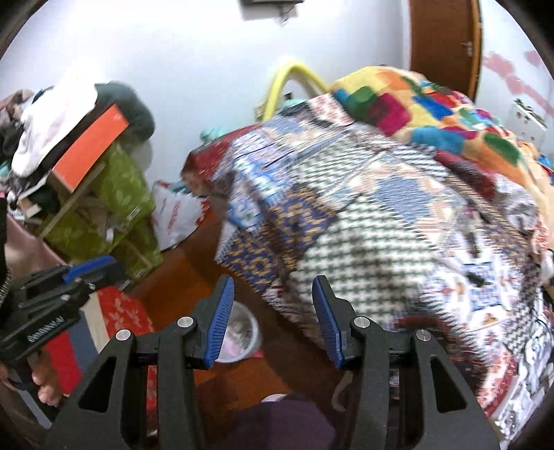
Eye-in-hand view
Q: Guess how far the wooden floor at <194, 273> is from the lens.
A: Looks like 88.5 cm.
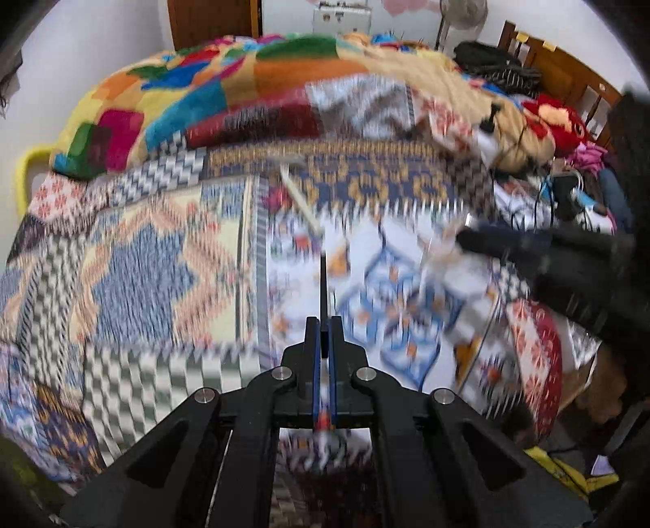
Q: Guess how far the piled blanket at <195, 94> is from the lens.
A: Looks like 29.8 cm.
